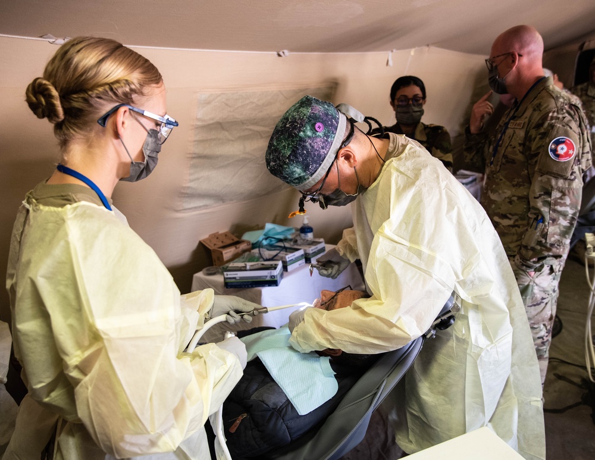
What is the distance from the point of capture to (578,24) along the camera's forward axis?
11.3 feet

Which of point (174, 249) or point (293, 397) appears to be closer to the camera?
point (293, 397)

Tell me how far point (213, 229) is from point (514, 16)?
2524 millimetres

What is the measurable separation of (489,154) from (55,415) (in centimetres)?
257

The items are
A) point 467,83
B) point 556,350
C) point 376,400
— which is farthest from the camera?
point 467,83

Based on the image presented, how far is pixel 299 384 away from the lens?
130 centimetres

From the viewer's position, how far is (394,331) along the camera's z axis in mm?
1147

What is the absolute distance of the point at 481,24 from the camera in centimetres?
272

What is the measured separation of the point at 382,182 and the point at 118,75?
0.85m

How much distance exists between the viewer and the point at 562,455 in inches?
75.4

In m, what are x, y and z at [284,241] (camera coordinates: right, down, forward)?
(-0.08, 0.07, 2.49)

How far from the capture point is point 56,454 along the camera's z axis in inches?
40.5

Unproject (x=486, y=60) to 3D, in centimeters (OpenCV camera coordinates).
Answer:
(115, -103, 243)

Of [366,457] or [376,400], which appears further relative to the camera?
[366,457]

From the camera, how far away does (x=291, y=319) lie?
5.13 feet

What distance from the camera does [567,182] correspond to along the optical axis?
6.21 ft

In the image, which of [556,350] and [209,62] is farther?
[556,350]

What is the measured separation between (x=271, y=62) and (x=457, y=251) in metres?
1.32

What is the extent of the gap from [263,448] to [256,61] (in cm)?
164

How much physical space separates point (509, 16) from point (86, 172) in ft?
9.63

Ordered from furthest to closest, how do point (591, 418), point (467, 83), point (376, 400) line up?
1. point (467, 83)
2. point (591, 418)
3. point (376, 400)

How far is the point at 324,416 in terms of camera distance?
1.31 m

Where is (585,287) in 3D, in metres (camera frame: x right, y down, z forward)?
(2.66, 0.53, 3.68)
